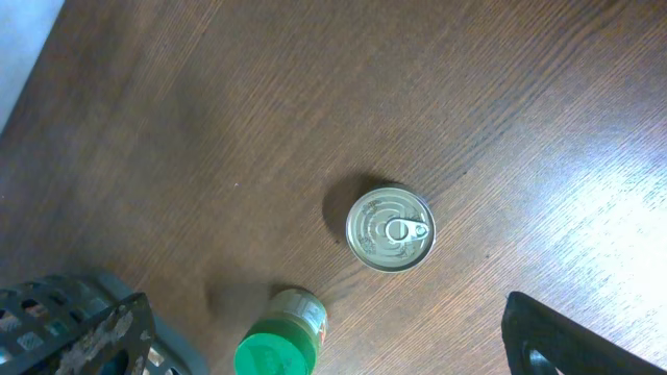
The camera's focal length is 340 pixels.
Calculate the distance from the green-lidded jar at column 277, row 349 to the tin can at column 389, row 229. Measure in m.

roughly 0.135 meters

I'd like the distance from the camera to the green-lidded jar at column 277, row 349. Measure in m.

roughly 0.274 meters

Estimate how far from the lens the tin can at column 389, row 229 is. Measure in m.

roughly 0.292 meters

